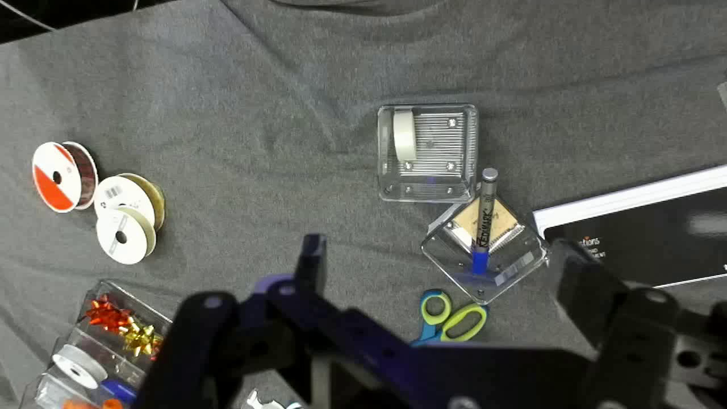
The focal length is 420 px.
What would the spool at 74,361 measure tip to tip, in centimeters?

approximately 7.7 cm

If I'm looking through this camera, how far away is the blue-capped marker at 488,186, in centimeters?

approximately 41.1 cm

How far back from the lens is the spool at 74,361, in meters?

approximately 0.650 m

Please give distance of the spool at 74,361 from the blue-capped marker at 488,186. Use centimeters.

approximately 67.4 cm

